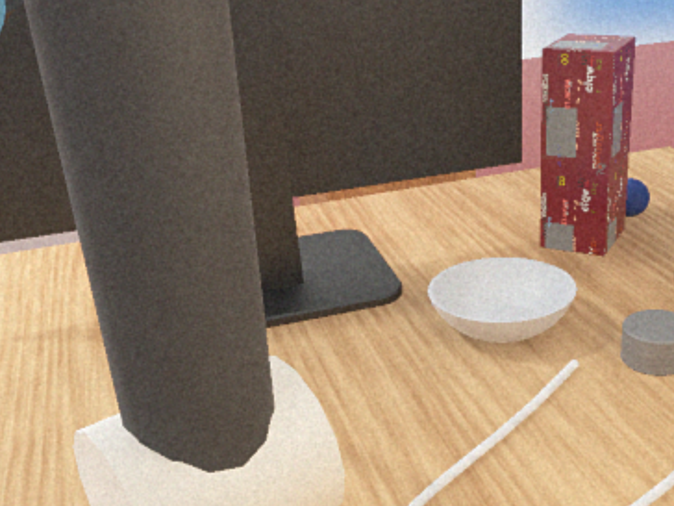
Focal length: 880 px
Question: Which object has the greater depth, the cylinder at pixel (x=658, y=341) or the bowl at pixel (x=502, y=297)?
Answer: bowl

Question: Distance, the bowl at pixel (x=502, y=297) to the cylinder at pixel (x=658, y=341) (metres)? Leave out the unit.
Answer: 0.164

Question: Determine the distance from the point at (x=597, y=113) to the point at (x=506, y=93). Measure in metres. Leave out the unit.
Answer: 0.086

